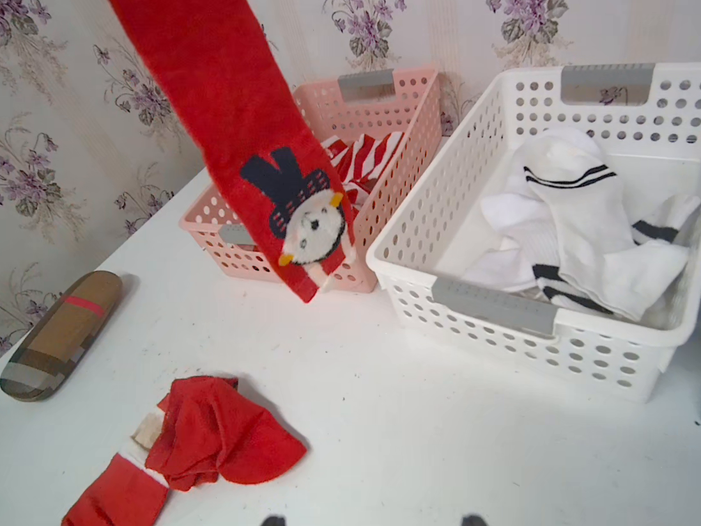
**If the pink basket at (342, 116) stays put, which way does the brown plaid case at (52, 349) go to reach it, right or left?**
right

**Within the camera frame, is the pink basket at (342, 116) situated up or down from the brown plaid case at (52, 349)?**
up

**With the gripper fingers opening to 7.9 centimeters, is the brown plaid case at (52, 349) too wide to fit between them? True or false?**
false

